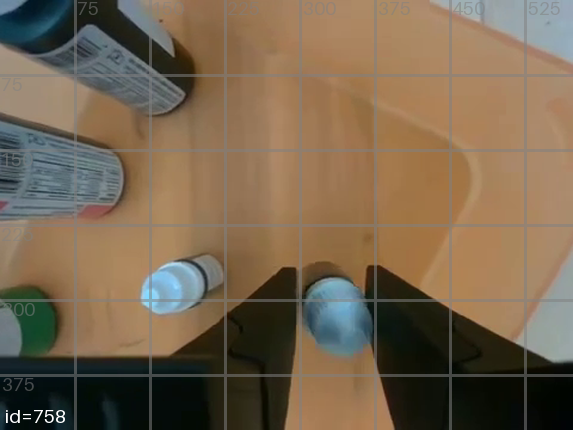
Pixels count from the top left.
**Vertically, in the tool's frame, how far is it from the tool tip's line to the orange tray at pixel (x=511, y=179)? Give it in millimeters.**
18 millimeters up

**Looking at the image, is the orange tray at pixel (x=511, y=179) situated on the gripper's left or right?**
Right

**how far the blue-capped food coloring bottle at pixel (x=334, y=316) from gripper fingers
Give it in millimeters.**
17 millimeters

